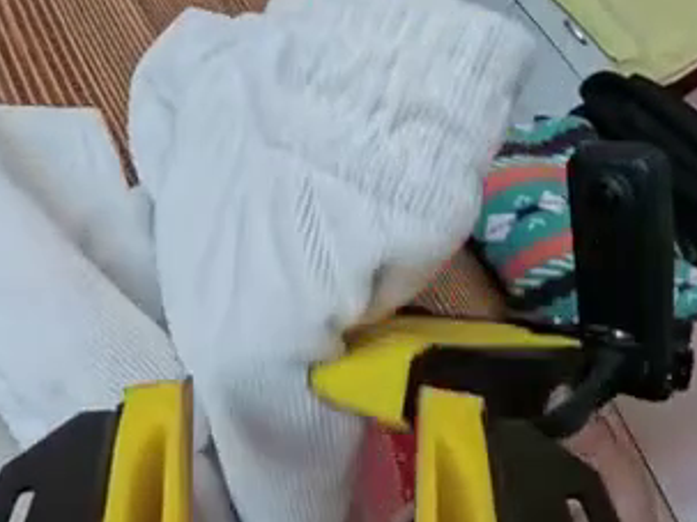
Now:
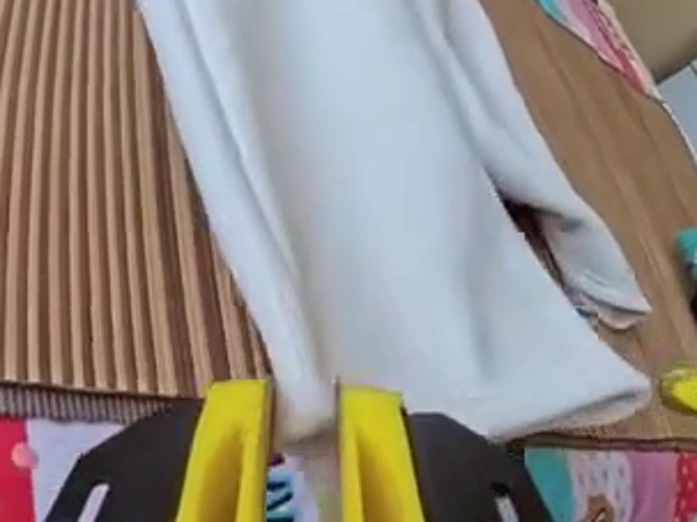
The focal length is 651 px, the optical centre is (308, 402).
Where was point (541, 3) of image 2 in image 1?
out of view
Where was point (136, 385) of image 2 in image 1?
out of view
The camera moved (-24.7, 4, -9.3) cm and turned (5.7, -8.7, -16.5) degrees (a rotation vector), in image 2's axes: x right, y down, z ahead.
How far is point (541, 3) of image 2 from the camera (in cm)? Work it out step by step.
Same point in image 1: out of view, so can't triangulate
Depth by eye: about 104.5 cm
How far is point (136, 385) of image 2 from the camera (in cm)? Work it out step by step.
Same point in image 1: out of view, so can't triangulate
Depth by eye: about 26.0 cm
